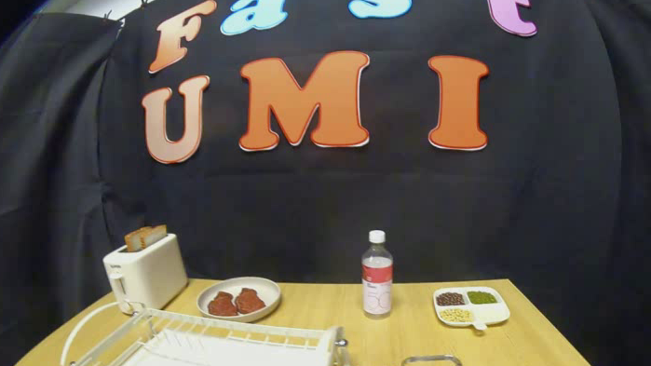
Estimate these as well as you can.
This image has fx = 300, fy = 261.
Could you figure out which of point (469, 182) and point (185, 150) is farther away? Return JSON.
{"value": "point (185, 150)"}
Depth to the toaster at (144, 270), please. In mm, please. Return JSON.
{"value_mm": 557}
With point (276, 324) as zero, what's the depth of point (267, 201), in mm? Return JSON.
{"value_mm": 290}
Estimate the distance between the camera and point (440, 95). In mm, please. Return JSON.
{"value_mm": 712}
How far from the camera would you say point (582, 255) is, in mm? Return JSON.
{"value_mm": 634}
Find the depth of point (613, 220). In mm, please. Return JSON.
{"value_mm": 594}
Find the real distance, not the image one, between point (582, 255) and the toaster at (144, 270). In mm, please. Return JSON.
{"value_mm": 1152}
